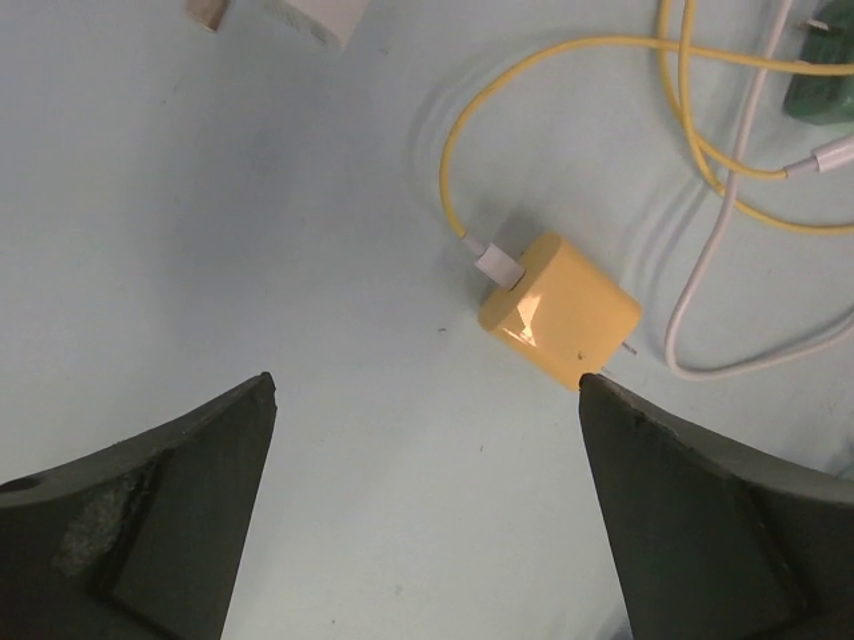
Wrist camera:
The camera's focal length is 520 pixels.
If you faced the camera, which of your ears, right or left, would be nearer to the green plug at (x=819, y=100)?
A. left
B. right
Answer: A
Which vertical edge of the frame is not the closest one to the green plug at (x=819, y=100), right or left?
A. left
B. right
Answer: A
If the photo were a map with north at the top, would the green plug at (x=819, y=100) be south of the yellow plug at (x=565, y=316)?
A. no
B. yes
Answer: A
Relative to the gripper in the camera image, which side does the yellow plug at (x=565, y=316) leave unoccupied, right or left?
A. right
B. left
Answer: B
